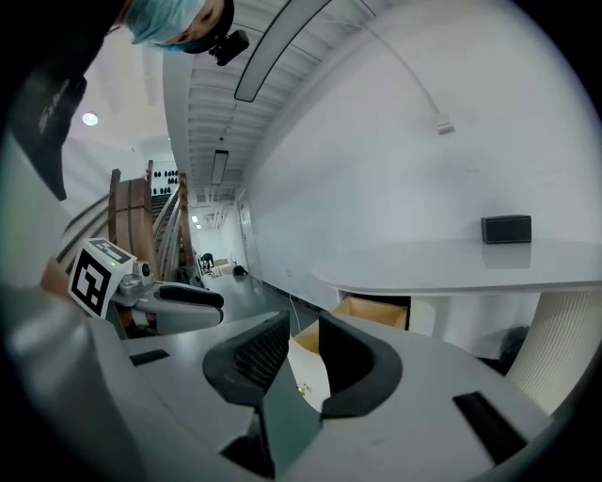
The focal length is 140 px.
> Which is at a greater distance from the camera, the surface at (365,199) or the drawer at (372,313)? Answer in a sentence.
In terms of distance to the camera, between the surface at (365,199) and the drawer at (372,313) the larger belongs to the surface at (365,199).
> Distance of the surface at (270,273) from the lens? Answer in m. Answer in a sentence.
In camera coordinates, the surface at (270,273) has a depth of 2.42 m.
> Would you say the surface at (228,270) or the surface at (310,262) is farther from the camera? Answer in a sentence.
Between the surface at (228,270) and the surface at (310,262), the one lying at greater depth is the surface at (228,270).
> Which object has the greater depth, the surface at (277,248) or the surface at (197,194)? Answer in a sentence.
Between the surface at (277,248) and the surface at (197,194), the object deeper in the scene is the surface at (197,194).
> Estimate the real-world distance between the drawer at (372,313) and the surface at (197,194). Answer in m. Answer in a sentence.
Between the drawer at (372,313) and the surface at (197,194), the distance is 4.39 m.
